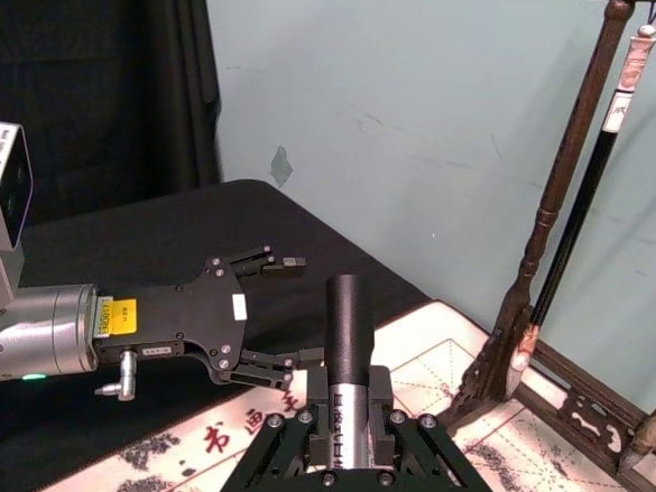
<question>I want to know how far the spot at pixel (x=164, y=313) is from the camera. Give it in meters. Use a full sentence.</question>
<answer>Looking through the camera, the spot at pixel (x=164, y=313) is about 0.308 meters away.</answer>
<question>Need the farther of the spot at pixel (x=453, y=20) and the spot at pixel (x=64, y=28) from the camera. Use a full sentence.</question>
<answer>Comparing the spot at pixel (x=453, y=20) with the spot at pixel (x=64, y=28), the object at greater depth is the spot at pixel (x=64, y=28).</answer>
<question>Find the real distance, not the image one, between the spot at pixel (x=452, y=49) and the spot at pixel (x=647, y=359). Give it in meters. Use a full sentence.</question>
<answer>In the real scene, the spot at pixel (x=452, y=49) and the spot at pixel (x=647, y=359) are separated by 0.331 meters, point to point.</answer>
<question>I want to know how far the spot at pixel (x=64, y=28) is from the spot at pixel (x=453, y=20). Give it in meters. Use a full sentence.</question>
<answer>Between the spot at pixel (x=64, y=28) and the spot at pixel (x=453, y=20), the distance is 0.726 meters.</answer>
<question>distance from camera to the spot at pixel (x=440, y=488) in meters? Use a full sentence.</question>
<answer>The spot at pixel (x=440, y=488) sits 0.108 meters from the camera.</answer>
